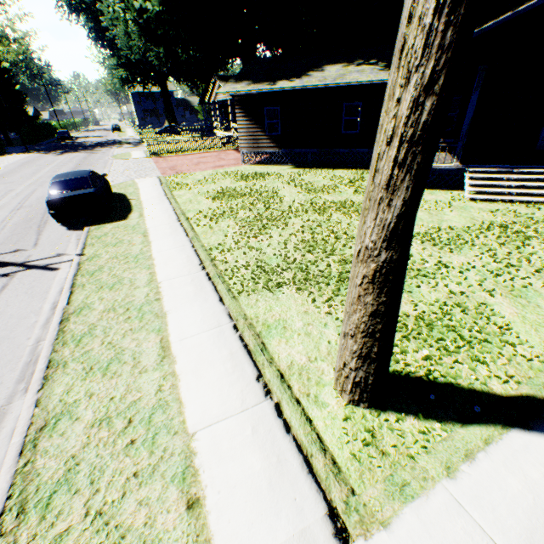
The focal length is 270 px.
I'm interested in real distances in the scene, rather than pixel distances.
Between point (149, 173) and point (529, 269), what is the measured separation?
2025 centimetres

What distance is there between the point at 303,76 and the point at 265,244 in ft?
44.5

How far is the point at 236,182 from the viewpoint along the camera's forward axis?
15578mm

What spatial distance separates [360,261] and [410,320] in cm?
297

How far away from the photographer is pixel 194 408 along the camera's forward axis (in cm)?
377

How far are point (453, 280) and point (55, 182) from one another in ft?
44.9

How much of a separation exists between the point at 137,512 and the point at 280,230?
25.1 ft

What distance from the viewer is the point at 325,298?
5891 mm

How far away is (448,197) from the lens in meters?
11.3

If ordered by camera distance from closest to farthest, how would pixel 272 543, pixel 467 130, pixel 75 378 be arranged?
pixel 272 543 → pixel 75 378 → pixel 467 130

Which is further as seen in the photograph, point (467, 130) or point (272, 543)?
point (467, 130)

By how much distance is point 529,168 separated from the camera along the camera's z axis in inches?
423

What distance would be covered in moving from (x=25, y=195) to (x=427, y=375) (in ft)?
67.4

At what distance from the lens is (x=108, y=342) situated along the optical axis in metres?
4.92

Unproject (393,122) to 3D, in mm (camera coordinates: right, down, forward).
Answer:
(954, -1175, 2143)

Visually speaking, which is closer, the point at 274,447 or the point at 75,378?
the point at 274,447

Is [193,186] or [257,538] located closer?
[257,538]

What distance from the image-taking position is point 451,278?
20.7 ft

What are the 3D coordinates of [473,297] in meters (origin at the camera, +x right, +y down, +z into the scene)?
(4.19, 0.54, 5.67)

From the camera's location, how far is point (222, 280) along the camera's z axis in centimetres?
656

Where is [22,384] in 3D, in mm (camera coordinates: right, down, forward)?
(-4020, 1815, 4383)

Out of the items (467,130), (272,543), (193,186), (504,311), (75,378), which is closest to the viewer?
(272,543)

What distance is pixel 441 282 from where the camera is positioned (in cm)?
619
